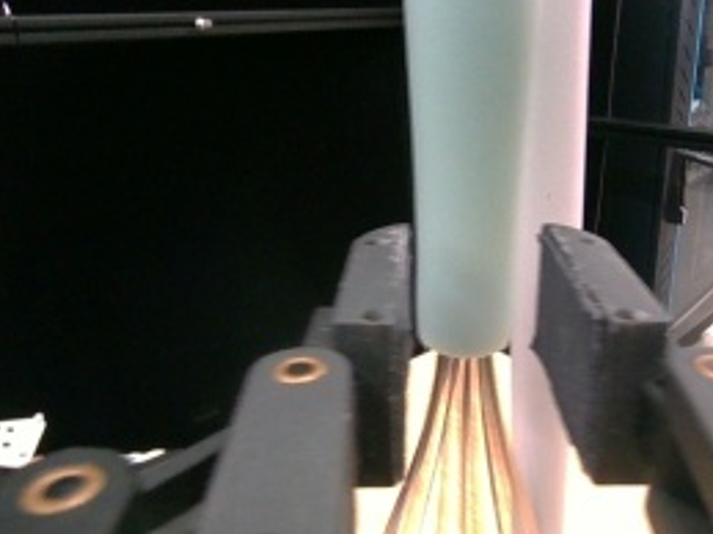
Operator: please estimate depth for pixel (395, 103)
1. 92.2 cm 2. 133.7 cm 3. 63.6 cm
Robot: 2
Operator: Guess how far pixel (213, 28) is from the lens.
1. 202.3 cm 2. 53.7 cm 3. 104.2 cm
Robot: 3
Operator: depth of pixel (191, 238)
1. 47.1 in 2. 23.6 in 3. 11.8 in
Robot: 1
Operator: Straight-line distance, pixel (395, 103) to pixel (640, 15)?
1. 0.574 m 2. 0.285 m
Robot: 1
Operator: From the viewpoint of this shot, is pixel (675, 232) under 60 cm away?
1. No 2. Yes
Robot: 1
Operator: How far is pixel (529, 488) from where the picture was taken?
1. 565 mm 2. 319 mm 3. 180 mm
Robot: 3
